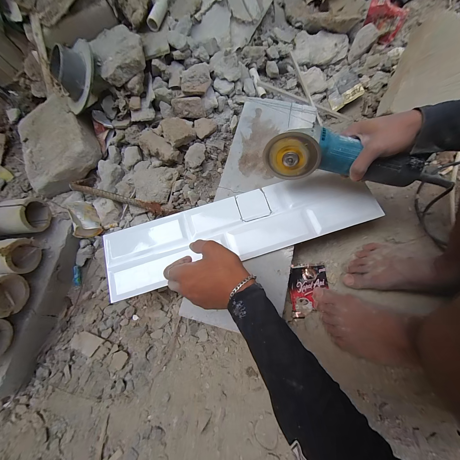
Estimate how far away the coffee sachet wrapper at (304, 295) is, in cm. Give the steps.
Edge pixels: (304, 265), (304, 318)
Actual span ≈ 12.1 cm
Span in pixels = 318 − 265 = 53 px
Focal length ≈ 200 px
Distance = focal length × actual span ÷ span in pixels = 200 × 12.1 ÷ 53 = 45.7 cm
